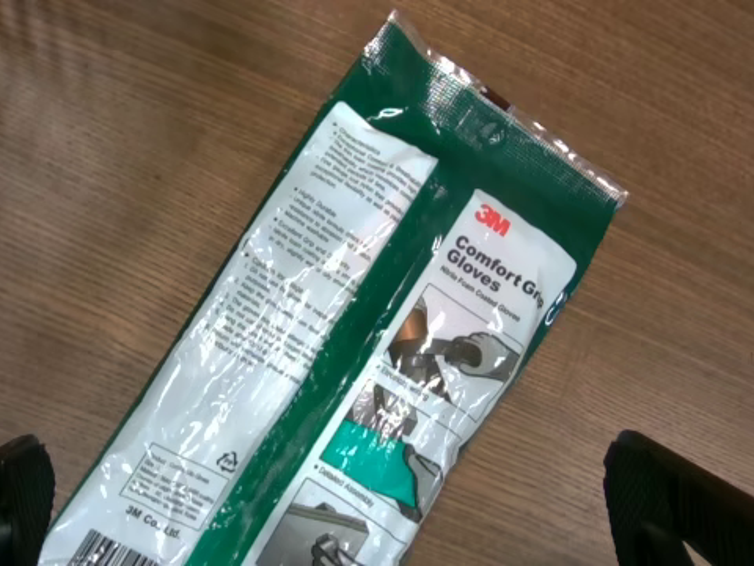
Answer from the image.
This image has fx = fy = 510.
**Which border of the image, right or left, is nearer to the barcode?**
Left.

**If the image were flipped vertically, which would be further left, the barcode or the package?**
The barcode.

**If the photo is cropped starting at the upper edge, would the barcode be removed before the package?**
No.

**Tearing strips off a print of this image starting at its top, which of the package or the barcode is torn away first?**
The package.

